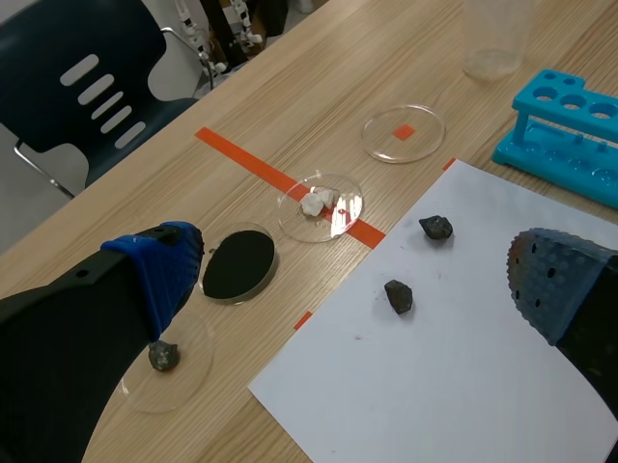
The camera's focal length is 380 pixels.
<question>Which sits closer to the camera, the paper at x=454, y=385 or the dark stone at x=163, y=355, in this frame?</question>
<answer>the paper</answer>
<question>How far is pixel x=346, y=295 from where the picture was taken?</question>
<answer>33.5 centimeters</answer>
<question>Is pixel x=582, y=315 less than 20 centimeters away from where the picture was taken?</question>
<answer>yep</answer>
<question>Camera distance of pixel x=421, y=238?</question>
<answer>34.9 centimeters</answer>
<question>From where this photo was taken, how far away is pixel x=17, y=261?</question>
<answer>47.2 centimeters</answer>
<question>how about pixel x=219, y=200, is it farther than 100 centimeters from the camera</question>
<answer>nope</answer>
